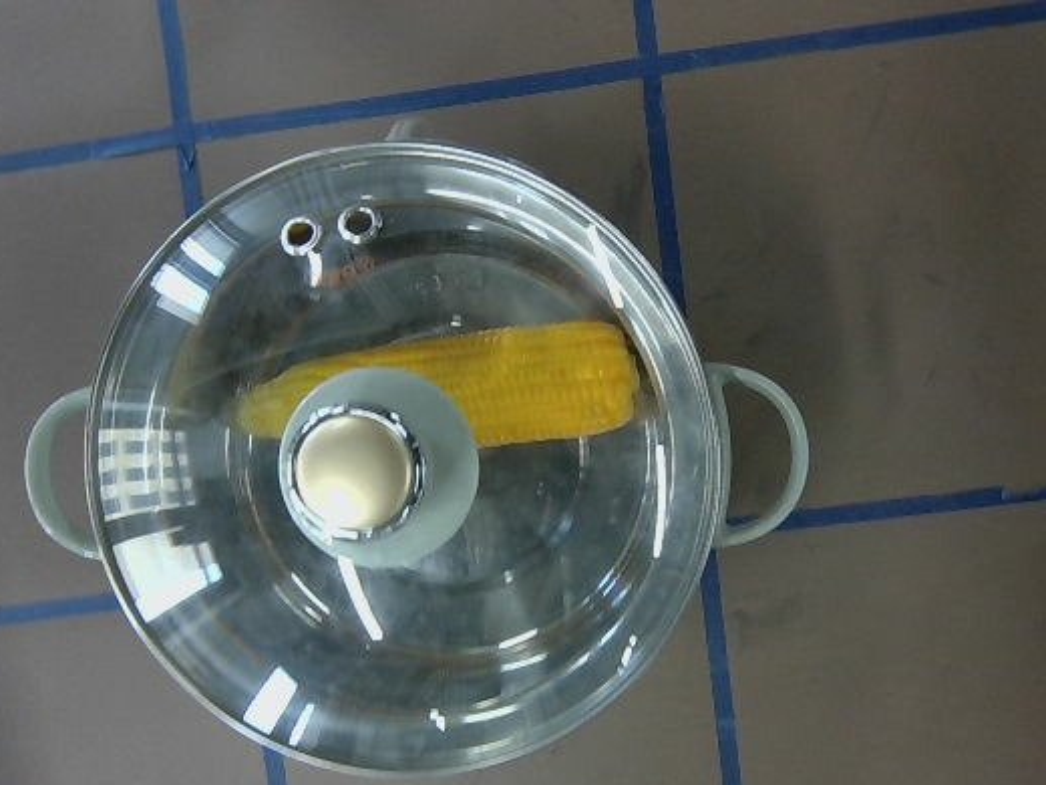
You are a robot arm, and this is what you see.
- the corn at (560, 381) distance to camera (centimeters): 38.4
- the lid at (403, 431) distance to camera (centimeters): 29.4
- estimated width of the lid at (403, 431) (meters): 0.241
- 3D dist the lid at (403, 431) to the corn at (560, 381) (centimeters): 10.4
